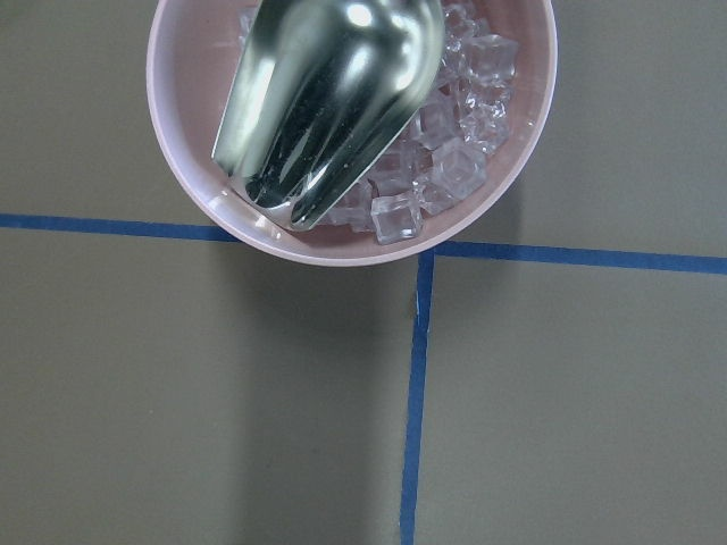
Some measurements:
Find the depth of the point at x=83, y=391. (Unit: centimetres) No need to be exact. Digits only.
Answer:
36
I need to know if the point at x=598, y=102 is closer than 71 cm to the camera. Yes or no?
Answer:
yes
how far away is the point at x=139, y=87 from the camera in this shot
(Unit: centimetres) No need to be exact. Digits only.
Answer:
37
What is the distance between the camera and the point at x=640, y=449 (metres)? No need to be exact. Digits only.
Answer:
0.32
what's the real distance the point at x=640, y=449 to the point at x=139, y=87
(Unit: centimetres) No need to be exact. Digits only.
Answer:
41
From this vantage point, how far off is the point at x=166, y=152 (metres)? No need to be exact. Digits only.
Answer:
0.26
